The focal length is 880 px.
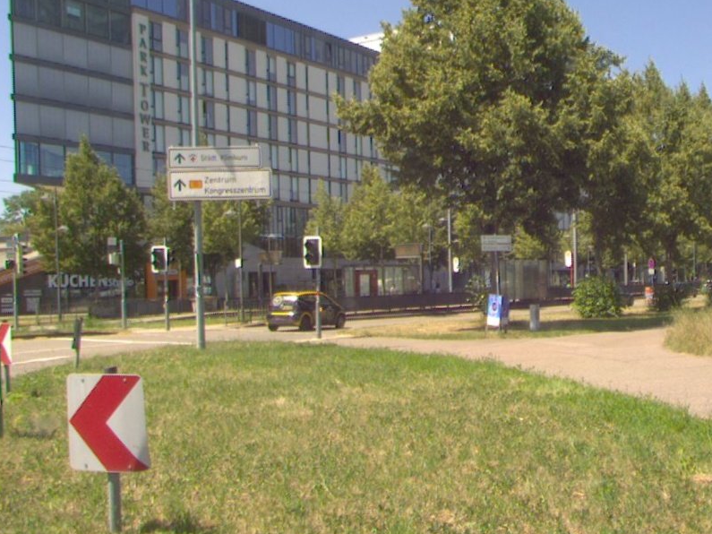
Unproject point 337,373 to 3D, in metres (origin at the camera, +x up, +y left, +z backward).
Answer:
(-1.72, 0.27, -14.95)

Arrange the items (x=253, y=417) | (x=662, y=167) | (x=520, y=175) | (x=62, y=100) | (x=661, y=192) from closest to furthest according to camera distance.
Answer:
(x=253, y=417) < (x=520, y=175) < (x=661, y=192) < (x=662, y=167) < (x=62, y=100)

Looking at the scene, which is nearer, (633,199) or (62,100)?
(633,199)

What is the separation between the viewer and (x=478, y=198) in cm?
3012

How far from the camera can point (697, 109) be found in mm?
46491

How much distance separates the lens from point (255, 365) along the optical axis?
1741 centimetres

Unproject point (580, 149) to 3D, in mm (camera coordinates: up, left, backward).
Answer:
(3611, -7172, -27389)

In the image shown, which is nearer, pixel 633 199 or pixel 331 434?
pixel 331 434

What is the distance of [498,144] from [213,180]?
9.03m

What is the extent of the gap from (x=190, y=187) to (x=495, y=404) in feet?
45.4

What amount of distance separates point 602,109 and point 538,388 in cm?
1678

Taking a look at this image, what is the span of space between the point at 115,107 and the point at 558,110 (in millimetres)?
58579

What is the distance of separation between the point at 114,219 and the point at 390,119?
123ft

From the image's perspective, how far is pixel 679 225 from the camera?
4660 cm

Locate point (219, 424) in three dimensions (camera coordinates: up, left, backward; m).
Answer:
(-1.43, 1.25, -8.56)

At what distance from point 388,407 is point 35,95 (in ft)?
228

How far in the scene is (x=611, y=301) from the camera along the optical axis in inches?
1505

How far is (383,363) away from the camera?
54.9 feet

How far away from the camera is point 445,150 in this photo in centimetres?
2786

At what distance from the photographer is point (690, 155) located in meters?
43.8

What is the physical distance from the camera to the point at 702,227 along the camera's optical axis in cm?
4347

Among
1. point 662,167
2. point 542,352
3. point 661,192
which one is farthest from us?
point 662,167

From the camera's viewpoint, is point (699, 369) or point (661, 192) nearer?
point (699, 369)
